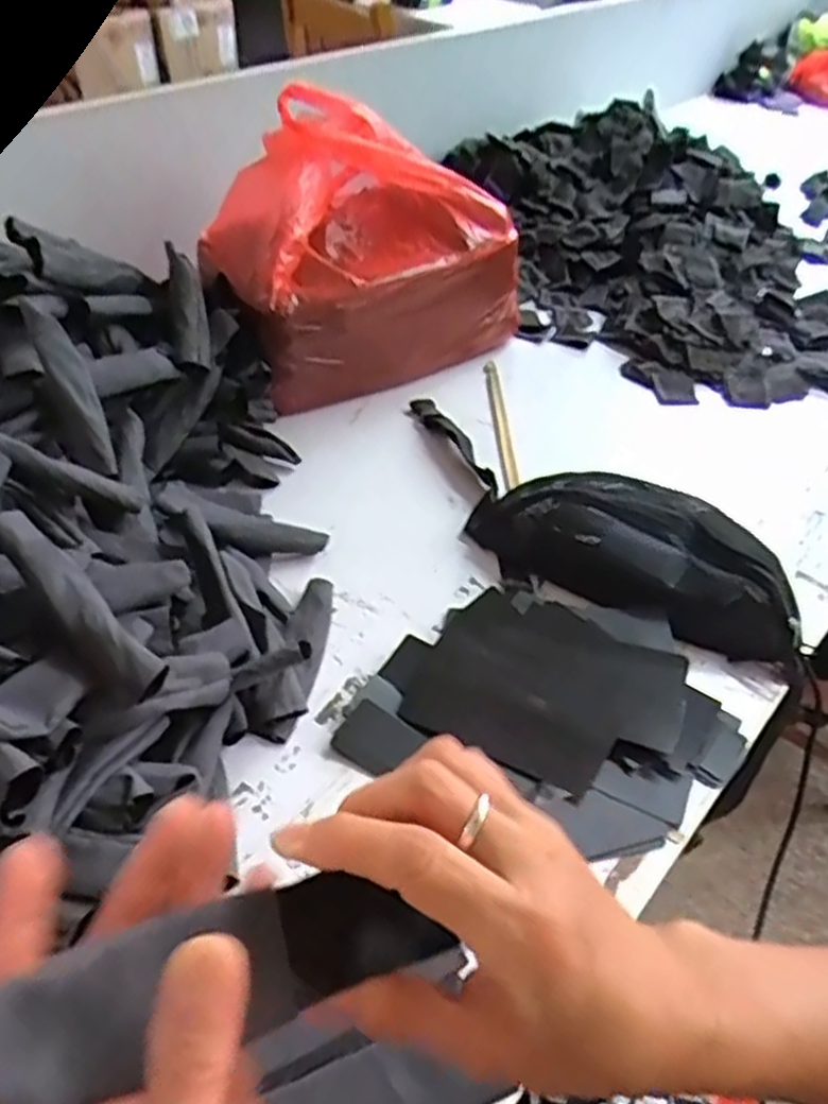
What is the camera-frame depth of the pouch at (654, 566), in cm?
71.0
